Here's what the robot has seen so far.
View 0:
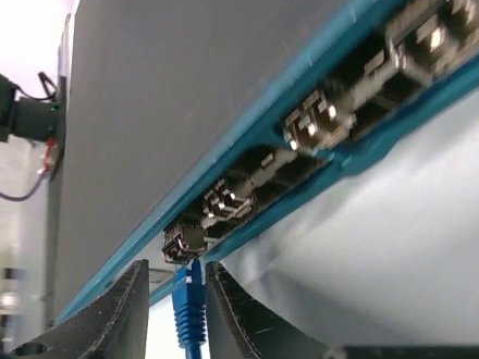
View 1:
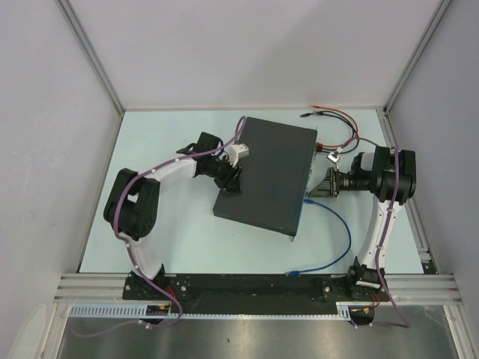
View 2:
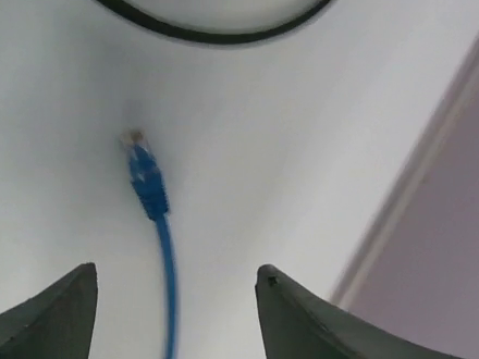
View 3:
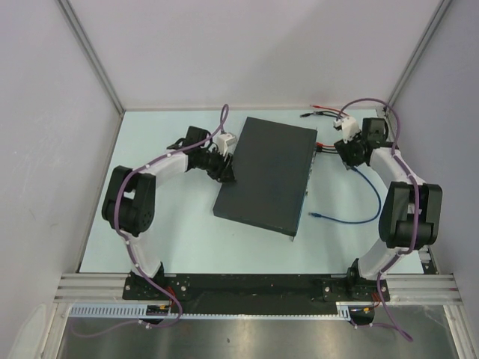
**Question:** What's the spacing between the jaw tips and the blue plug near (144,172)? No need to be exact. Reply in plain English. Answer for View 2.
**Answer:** Around 7 centimetres to the blue plug near (144,172).

